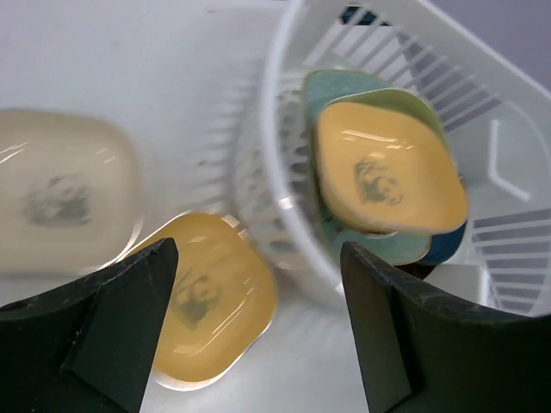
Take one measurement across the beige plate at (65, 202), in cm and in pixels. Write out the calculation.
True size ≈ 15.5 cm
Edge pixels: (70, 114), (70, 273)
Size in pixels = 273 - 114 = 159 px
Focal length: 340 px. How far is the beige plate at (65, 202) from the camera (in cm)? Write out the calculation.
Distance = focal length · true size / size in pixels = 340 · 15.5 / 159 = 33.1 cm
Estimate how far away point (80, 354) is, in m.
0.08
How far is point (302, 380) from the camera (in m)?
0.37
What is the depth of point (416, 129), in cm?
33.0
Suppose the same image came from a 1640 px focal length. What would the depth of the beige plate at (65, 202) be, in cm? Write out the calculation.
Distance = focal length · true size / size in pixels = 1640 · 15.5 / 159 = 159.9 cm
